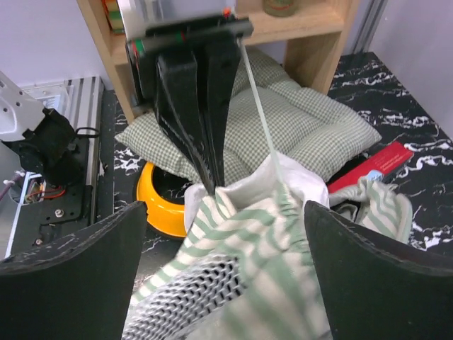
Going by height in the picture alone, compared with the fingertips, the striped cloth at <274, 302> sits lower.
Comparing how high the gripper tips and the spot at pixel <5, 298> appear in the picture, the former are higher.
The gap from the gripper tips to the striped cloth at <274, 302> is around 3.4 inches.
